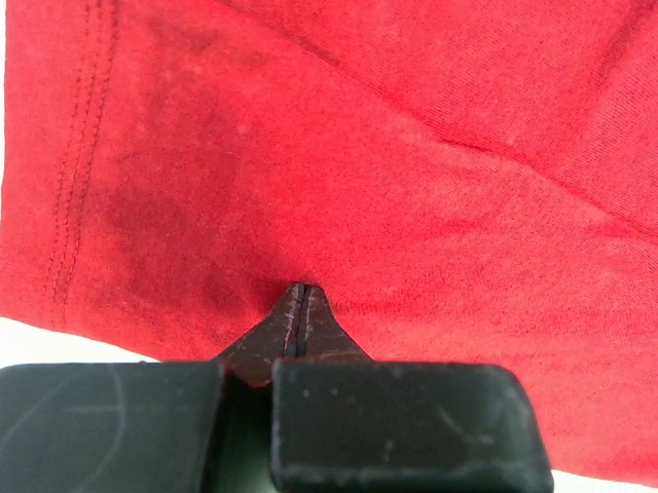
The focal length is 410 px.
<question>Compute the depth of the spot at pixel (58, 307) in camera coordinates. In m, please. Answer in JSON.</question>
<answer>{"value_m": 0.153}</answer>
<question>Who's farther from the camera here, the stitched hem at (77, 175) or the spot at pixel (381, 446)? Answer in JSON.</question>
<answer>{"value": "stitched hem at (77, 175)"}</answer>
<question>For this image, determine the depth of the red t-shirt at (360, 154). In m, please. Answer in JSON.</question>
<answer>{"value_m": 0.123}</answer>
<question>Camera-to-spot at pixel (262, 141) range? In m, please. Answer in JSON.</question>
<answer>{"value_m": 0.122}</answer>
<question>How far do you reckon the stitched hem at (77, 175) is from the red t-shirt at (360, 154)? In m, please. Answer in JSON.</question>
<answer>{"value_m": 0.092}</answer>
<question>Is the spot at pixel (410, 206) nearer than 0.065 meters to the camera or not? Answer in JSON.</question>
<answer>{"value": false}</answer>
<question>What is the distance between the spot at pixel (58, 307) and the spot at pixel (410, 206), measured point to point? In m, please. Answer in JSON.</question>
<answer>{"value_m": 0.137}</answer>
<question>depth from camera for the spot at pixel (586, 19)
In m, please. Answer in JSON.</question>
<answer>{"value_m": 0.105}</answer>
